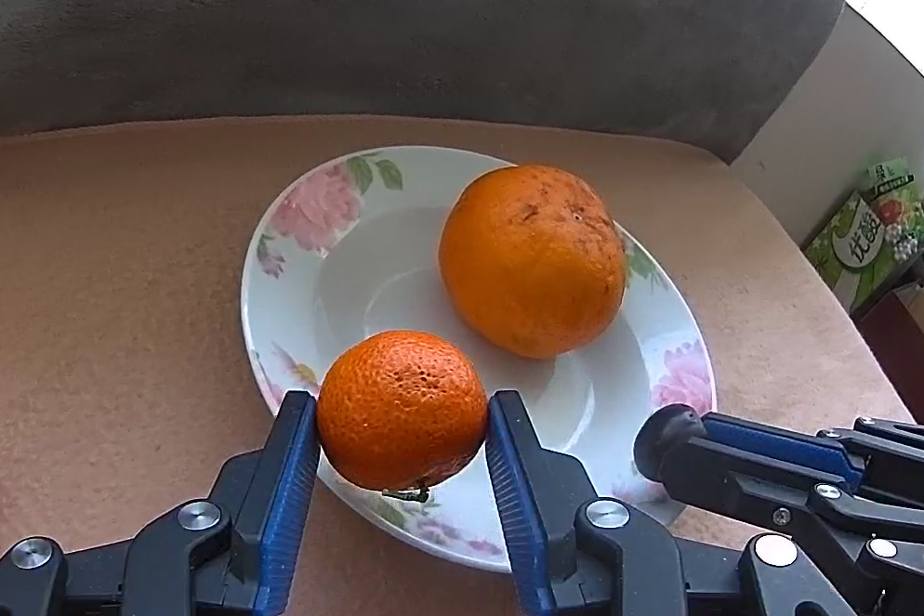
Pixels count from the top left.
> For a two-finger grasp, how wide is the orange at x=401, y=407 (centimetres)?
The orange at x=401, y=407: about 3.4 centimetres.
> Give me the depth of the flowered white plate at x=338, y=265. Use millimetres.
Estimated at 207 millimetres.
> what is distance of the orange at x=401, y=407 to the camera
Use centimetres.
About 10.5 centimetres.
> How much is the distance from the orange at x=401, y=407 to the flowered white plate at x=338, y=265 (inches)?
About 4.3 inches.
